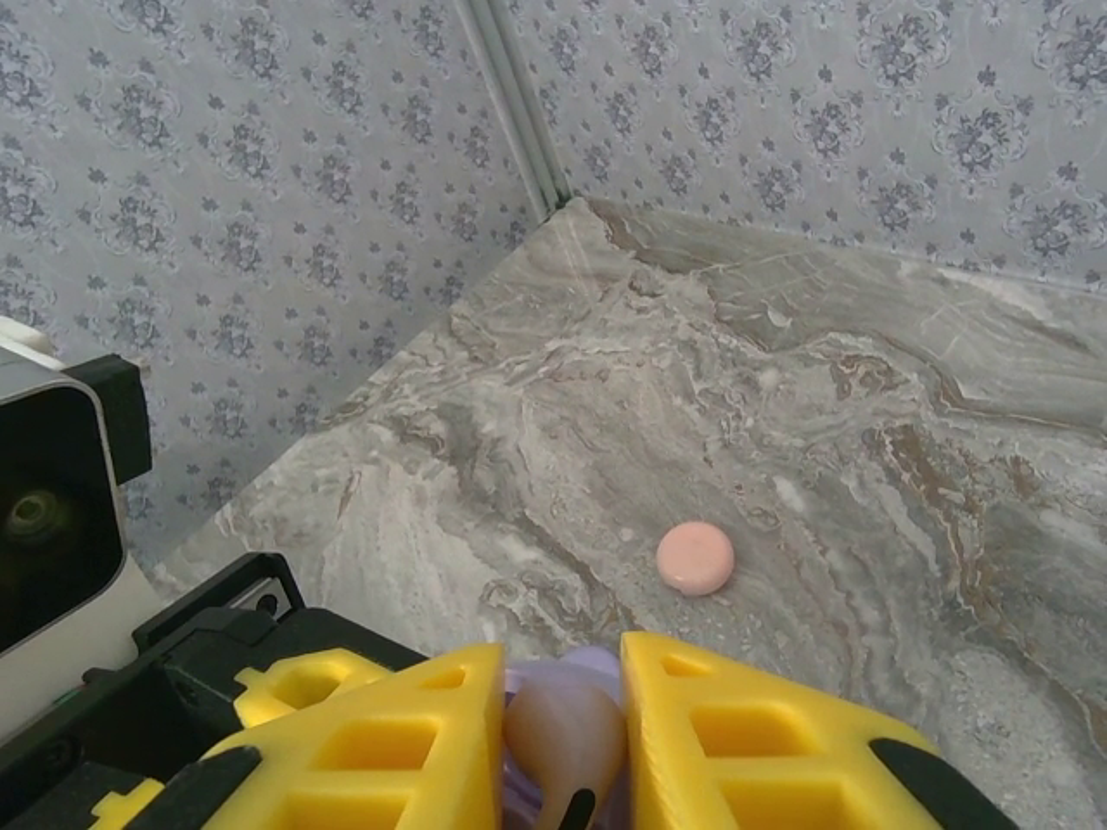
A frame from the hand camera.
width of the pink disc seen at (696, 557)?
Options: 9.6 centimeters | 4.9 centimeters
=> 4.9 centimeters
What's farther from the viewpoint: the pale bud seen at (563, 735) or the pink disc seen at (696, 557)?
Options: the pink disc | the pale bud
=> the pink disc
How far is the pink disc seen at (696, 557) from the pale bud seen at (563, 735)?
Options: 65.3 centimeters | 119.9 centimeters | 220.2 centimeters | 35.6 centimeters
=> 35.6 centimeters
